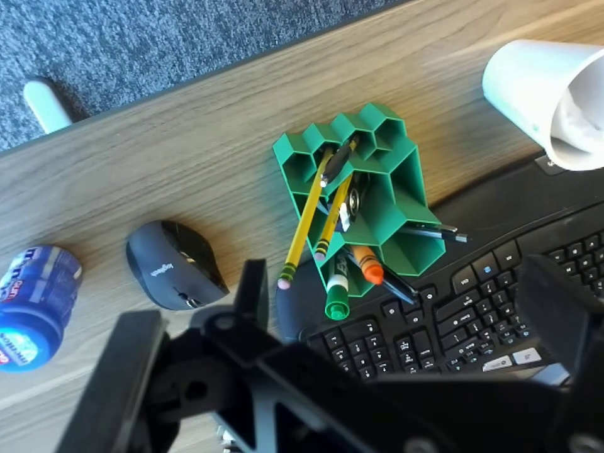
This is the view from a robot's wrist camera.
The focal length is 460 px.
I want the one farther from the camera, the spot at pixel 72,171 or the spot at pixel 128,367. spot at pixel 72,171
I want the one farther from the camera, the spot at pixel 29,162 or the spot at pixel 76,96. spot at pixel 76,96
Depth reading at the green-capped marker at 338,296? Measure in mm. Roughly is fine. 350
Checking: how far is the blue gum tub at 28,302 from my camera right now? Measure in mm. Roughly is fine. 338
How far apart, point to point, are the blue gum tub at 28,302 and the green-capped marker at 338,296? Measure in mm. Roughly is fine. 226
